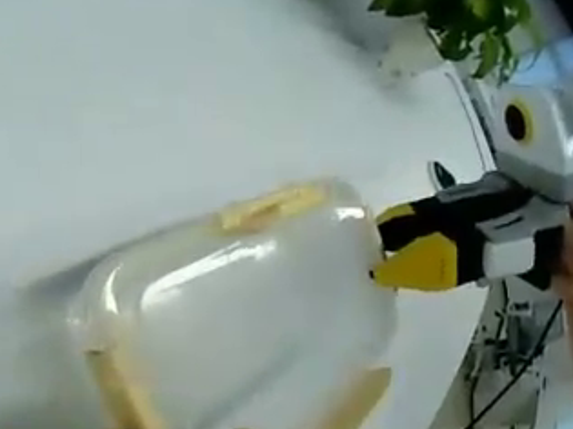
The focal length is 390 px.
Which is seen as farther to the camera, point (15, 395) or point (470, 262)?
point (470, 262)

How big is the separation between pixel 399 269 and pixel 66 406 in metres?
0.179

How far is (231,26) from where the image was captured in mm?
323

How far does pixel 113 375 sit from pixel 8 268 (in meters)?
0.087

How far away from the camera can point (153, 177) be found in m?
0.211

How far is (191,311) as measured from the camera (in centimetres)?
16.7

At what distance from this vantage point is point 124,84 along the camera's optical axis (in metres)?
0.215

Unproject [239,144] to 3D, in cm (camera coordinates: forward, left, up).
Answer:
(27.5, 3.3, 5.1)

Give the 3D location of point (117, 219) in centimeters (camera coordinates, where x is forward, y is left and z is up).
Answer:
(18.6, 8.8, -0.2)

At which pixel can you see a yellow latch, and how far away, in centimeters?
(142,422), 9.5 centimeters

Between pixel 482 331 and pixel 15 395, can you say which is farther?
pixel 482 331

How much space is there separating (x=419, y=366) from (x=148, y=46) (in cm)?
42.4

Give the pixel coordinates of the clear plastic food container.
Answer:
(235,322)

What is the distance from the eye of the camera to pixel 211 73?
0.916 feet

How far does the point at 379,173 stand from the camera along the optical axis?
44.7 cm

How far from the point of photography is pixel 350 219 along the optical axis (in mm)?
232

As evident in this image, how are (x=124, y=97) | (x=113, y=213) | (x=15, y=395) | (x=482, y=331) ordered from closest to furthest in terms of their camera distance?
(x=15, y=395) → (x=113, y=213) → (x=124, y=97) → (x=482, y=331)

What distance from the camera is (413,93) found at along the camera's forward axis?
717mm

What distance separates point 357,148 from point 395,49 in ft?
0.699
